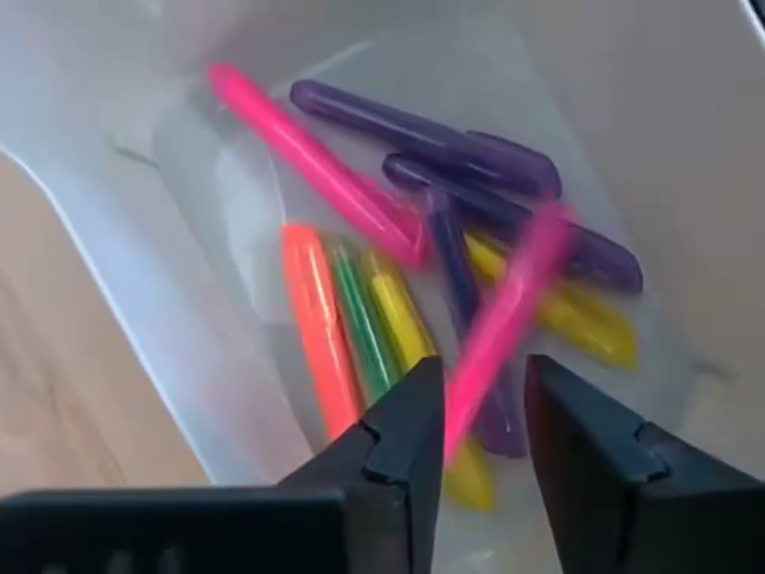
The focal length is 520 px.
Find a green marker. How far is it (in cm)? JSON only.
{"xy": [378, 373], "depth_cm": 15.4}
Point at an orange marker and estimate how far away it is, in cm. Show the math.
Location: (308, 270)
Edges: (300, 334), (340, 324)
Apparent size = sqrt((340 - 300)^2 + (334 - 324)^2) = 41 px
Actual size ≈ 1.2 cm
Distance from the camera = focal length * actual size / apparent size = 520 * 1.2 / 41 = 15.2 cm
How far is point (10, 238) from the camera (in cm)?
16.3
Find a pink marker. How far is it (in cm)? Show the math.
Location: (372, 209)
Edges: (211, 80), (423, 251)
Apparent size = sqrt((423 - 211)^2 + (251 - 80)^2) = 272 px
Actual size ≈ 8.4 cm
Distance from the camera = focal length * actual size / apparent size = 520 * 8.4 / 272 = 16.1 cm
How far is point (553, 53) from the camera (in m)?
0.15
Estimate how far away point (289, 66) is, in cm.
16.1
